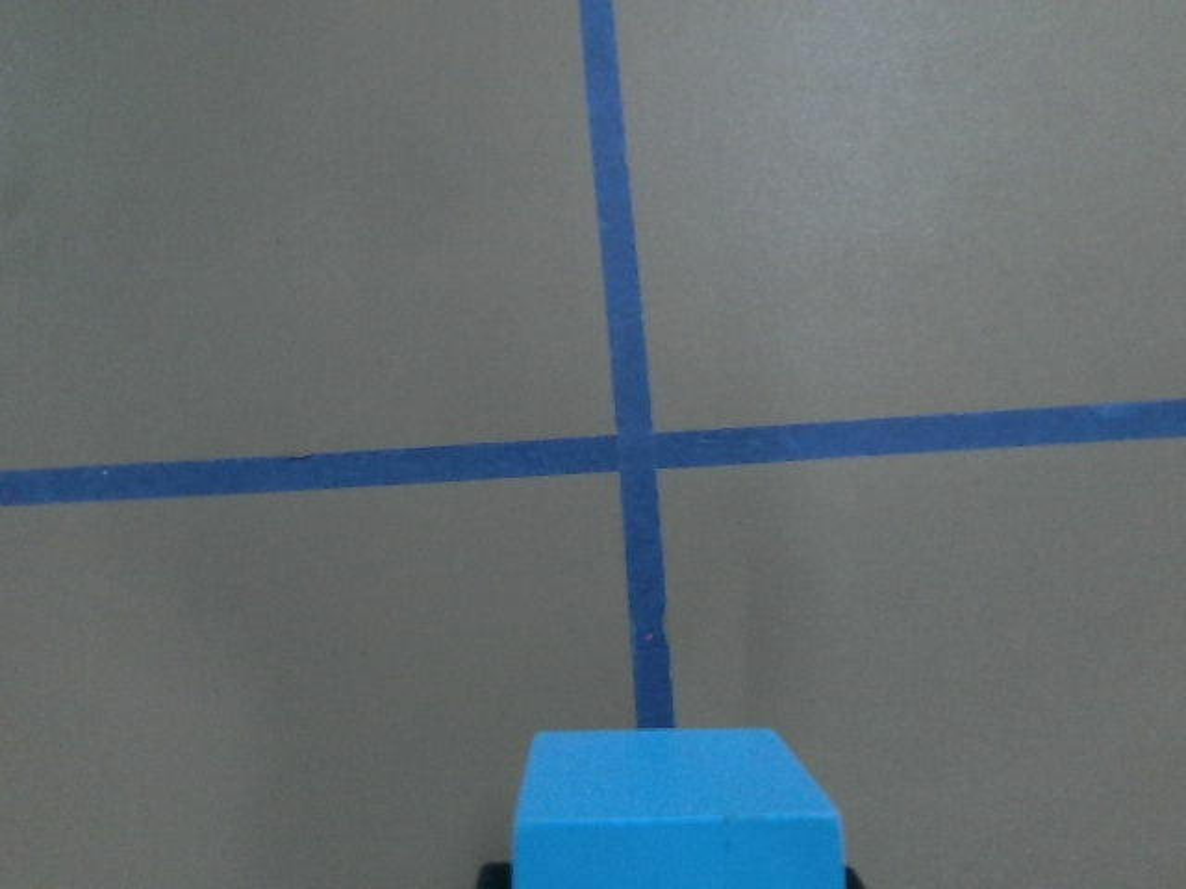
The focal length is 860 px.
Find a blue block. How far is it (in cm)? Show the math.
Location: (623, 810)
Endpoints: (519, 809), (834, 809)
Apparent span = 834 - 519 = 315 px
Physical span ~ 4.9 cm
Distance from the camera = focal length * physical span / apparent span = 860 * 4.9 / 315 = 13.4 cm
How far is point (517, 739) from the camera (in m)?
0.220
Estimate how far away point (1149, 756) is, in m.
0.212
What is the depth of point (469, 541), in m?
0.228
